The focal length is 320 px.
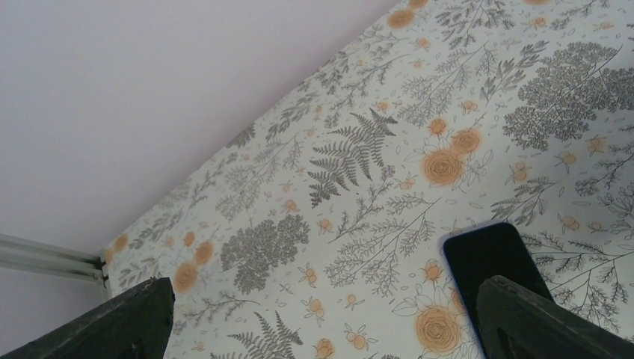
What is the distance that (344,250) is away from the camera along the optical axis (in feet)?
1.224

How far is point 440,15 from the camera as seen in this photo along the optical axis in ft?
1.544

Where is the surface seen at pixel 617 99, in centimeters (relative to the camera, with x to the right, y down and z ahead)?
(31.0, -8.2, 33.1)

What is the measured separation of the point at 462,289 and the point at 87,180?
49.5 centimetres

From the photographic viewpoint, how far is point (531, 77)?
377mm

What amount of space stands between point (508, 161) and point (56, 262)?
2.112ft

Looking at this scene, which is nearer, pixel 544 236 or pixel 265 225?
pixel 544 236

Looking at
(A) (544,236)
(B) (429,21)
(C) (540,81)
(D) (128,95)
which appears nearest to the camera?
(A) (544,236)

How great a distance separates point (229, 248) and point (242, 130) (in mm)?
193

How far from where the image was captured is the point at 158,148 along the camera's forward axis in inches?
18.81

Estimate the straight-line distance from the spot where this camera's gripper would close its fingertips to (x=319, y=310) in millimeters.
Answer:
281

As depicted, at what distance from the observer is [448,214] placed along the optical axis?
346mm

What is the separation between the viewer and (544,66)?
376mm

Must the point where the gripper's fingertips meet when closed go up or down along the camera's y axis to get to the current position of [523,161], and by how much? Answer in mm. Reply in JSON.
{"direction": "up", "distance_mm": 53}

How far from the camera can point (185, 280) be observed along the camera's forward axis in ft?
1.442

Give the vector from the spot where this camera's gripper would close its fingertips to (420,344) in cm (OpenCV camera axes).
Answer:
(9.5, 12.3, 21.0)

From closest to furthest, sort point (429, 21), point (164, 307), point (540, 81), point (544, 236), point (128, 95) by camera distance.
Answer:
1. point (164, 307)
2. point (544, 236)
3. point (540, 81)
4. point (128, 95)
5. point (429, 21)

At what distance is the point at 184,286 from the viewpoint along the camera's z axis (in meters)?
0.435

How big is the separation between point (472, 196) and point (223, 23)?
36.3 centimetres

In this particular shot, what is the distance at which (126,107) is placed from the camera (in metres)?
0.414

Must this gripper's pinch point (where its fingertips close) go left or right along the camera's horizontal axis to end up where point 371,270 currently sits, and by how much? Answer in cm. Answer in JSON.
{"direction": "right", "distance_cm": 5.7}

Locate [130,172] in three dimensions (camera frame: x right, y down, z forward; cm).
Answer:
(-28.0, -0.9, 47.9)

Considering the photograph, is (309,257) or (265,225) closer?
(309,257)

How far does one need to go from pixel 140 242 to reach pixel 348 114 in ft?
1.233

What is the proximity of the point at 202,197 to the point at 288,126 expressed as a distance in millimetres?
169

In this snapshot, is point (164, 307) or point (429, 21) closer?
point (164, 307)

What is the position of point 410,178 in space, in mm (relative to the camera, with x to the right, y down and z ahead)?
(109, 0, 381)
